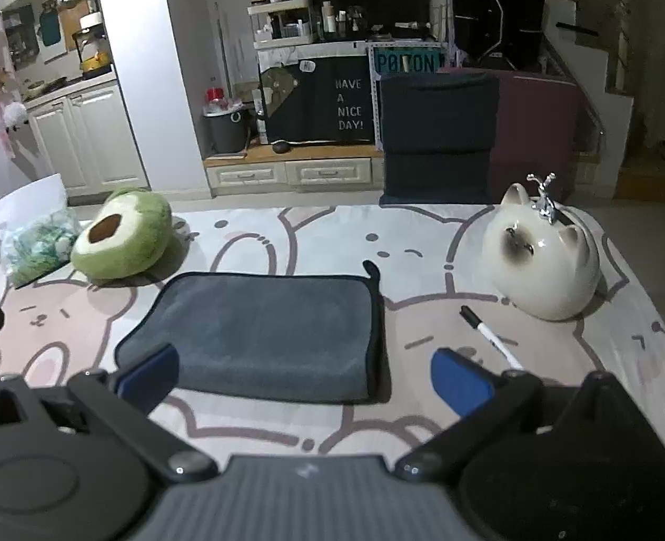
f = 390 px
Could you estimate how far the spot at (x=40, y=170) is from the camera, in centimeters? 102.2
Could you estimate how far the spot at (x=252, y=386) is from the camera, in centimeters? 37.5
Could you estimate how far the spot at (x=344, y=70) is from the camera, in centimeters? 185.1
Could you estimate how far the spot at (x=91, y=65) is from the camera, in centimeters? 180.9
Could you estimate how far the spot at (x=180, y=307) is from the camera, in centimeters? 47.4
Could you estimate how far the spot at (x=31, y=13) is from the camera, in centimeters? 187.1
